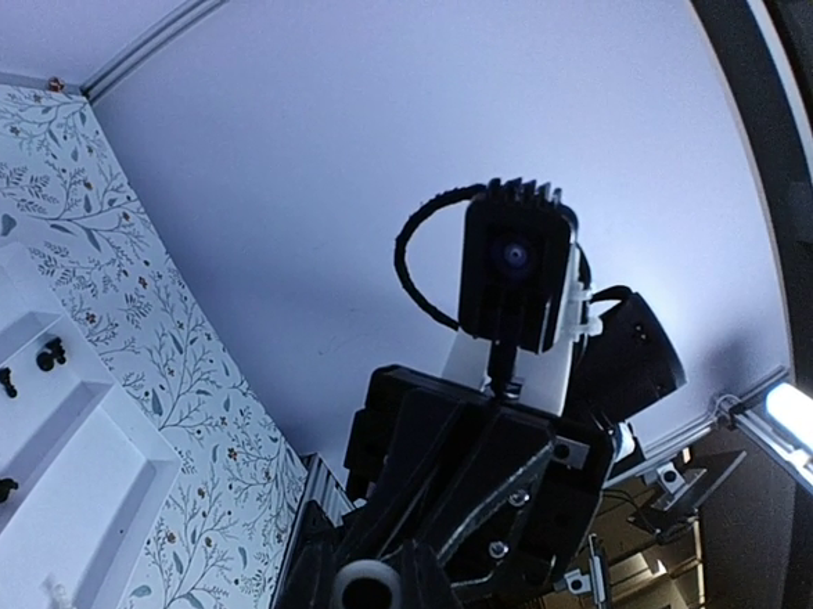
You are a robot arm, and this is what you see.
Measured against the claw, the white tray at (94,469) lies left.
In the pointing direction, the distance still to close between the jaws and the white tray is 8.0 inches.
